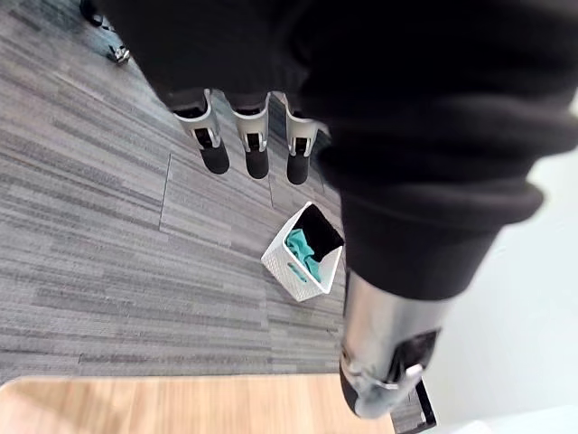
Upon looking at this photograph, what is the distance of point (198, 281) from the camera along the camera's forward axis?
2.421 feet

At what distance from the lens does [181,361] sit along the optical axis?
610 mm

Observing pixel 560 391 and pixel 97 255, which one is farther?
pixel 560 391

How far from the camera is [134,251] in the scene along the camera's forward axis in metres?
0.650

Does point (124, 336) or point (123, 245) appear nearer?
point (124, 336)

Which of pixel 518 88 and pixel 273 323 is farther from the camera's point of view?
pixel 273 323

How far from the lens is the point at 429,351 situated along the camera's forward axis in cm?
10.1

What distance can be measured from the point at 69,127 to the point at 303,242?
0.768m

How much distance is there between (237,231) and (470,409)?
1.245 metres

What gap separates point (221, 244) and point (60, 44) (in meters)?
0.725

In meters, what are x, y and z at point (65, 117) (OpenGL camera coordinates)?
(-0.571, 0.271, -0.684)

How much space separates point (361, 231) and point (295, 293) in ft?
3.064

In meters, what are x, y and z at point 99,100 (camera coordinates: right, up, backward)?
(-0.553, 0.358, -0.781)

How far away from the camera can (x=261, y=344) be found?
0.793 metres

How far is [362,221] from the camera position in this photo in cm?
6.8

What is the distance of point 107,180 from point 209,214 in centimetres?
28.8

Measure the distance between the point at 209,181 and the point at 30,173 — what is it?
0.469 metres

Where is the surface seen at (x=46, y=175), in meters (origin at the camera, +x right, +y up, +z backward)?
(-0.533, 0.109, -0.590)

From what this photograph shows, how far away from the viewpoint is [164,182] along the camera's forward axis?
32.09 inches

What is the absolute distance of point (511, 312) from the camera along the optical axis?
3.826ft

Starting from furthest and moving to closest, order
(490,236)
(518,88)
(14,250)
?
(14,250)
(490,236)
(518,88)

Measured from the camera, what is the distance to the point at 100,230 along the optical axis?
618 millimetres

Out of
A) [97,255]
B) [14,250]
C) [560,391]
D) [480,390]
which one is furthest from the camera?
[480,390]
